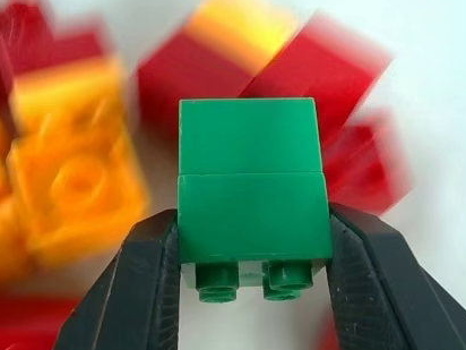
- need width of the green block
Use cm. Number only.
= 3.1
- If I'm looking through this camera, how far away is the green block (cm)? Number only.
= 9.3
